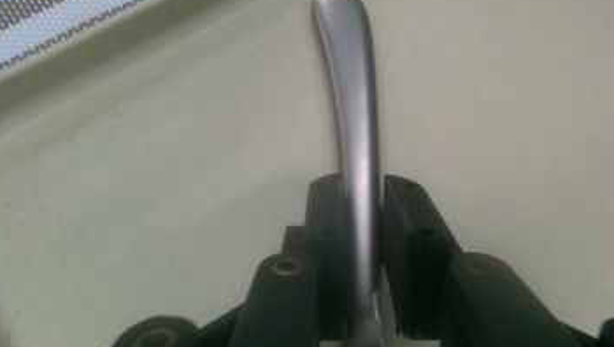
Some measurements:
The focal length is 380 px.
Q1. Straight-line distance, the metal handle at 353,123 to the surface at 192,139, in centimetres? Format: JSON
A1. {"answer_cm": 5.1}

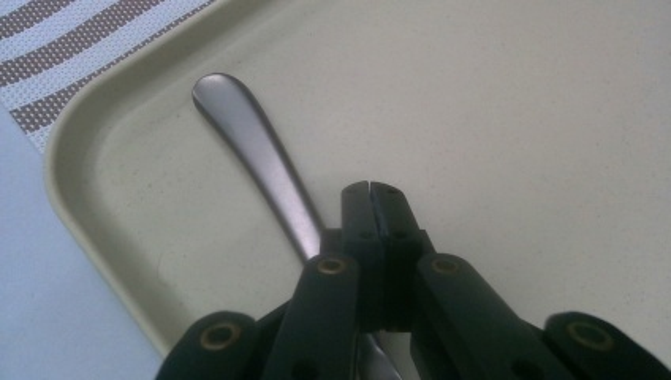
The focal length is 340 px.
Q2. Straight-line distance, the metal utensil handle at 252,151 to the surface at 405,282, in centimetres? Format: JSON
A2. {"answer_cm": 6.9}

